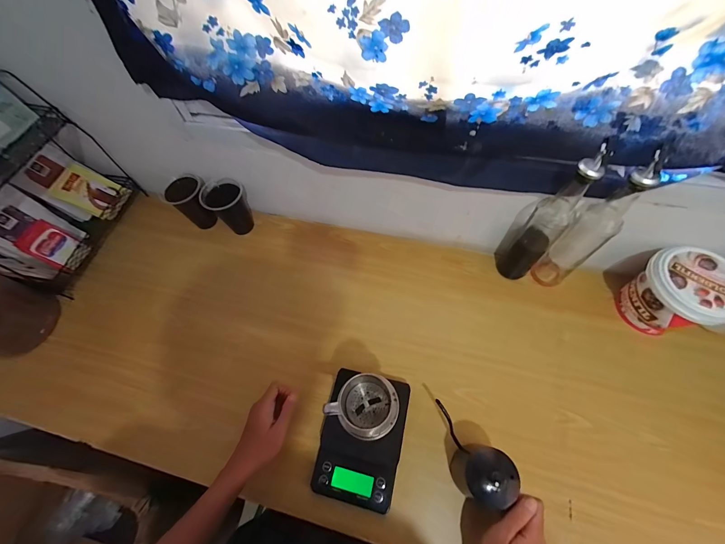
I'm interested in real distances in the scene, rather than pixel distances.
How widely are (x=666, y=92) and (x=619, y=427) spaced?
19.90 inches

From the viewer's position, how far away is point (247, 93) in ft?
1.421

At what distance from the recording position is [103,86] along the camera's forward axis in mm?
705

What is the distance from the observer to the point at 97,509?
857mm

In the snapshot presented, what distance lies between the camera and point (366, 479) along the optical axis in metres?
0.493

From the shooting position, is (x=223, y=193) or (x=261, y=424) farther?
(x=223, y=193)

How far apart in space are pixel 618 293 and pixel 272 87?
72.3 cm

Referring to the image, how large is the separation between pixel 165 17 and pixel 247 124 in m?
0.145

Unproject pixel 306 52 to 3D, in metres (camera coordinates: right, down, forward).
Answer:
(-0.072, -0.284, 0.403)

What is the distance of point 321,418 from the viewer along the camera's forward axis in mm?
555

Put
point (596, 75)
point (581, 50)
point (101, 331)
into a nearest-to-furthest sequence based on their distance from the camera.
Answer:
point (581, 50) → point (596, 75) → point (101, 331)

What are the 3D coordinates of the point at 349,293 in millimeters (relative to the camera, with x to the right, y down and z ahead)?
(-27, 44, 648)

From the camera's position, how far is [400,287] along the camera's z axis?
2.135 ft

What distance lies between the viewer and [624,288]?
0.598 metres

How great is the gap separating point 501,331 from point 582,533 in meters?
0.312

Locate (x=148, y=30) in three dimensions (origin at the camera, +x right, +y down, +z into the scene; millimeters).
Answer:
(-262, -295, 380)

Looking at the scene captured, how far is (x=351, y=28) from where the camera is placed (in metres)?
0.347

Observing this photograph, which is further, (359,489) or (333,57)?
(359,489)

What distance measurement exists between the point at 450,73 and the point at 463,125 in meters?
0.100

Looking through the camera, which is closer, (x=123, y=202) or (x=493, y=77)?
(x=493, y=77)

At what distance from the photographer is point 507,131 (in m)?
0.463

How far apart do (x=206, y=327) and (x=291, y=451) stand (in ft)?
0.980

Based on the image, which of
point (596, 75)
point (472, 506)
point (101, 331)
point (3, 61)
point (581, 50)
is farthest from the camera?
point (101, 331)
